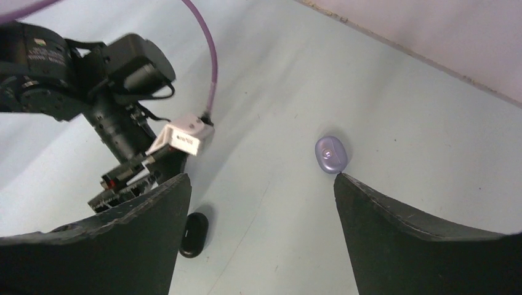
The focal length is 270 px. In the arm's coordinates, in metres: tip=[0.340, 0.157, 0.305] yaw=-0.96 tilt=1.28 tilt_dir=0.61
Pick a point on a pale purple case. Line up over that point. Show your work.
Pale purple case: pixel (330, 152)
Spot straight below the gripper: (267, 229)
Error right in the picture ≈ 0.103 m
Error up in the picture ≈ 0.118 m
Picture right, in the arm's axes = (cos(yaw), sin(yaw)) = (cos(-0.96), sin(-0.96)) = (0.574, -0.819)
Picture up, in the arm's axes = (-sin(yaw), cos(yaw)) = (0.819, 0.574)
Move = error right * picture right + error up * picture up = 0.103 * (0.574, -0.819) + 0.118 * (0.819, 0.574) = (0.156, -0.017) m
New position = tip + move = (0.340, 0.157) + (0.156, -0.017) = (0.496, 0.140) m
Distance to move = sqrt(0.156^2 + (-0.017)^2) = 0.157 m
Lined up before moving (within 0.02 m)? 0.157 >= 0.02, so no
